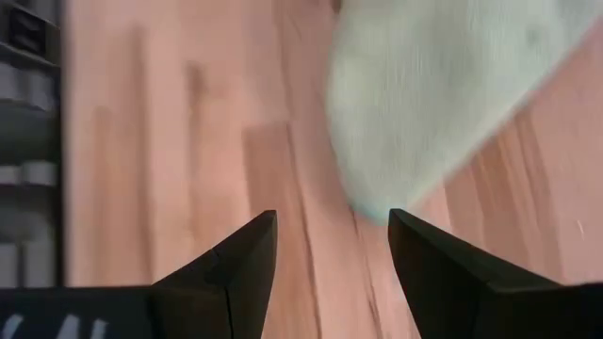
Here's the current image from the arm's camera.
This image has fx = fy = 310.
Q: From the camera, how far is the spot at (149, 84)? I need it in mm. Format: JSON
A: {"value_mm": 265}
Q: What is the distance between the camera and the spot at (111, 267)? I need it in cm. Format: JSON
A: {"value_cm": 26}
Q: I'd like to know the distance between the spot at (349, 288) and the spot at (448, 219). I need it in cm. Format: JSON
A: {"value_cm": 7}
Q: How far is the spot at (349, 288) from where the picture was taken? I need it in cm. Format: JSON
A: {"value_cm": 20}
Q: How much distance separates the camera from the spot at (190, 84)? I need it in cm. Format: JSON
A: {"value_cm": 25}
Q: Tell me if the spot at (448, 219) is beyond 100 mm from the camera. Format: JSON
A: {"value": true}
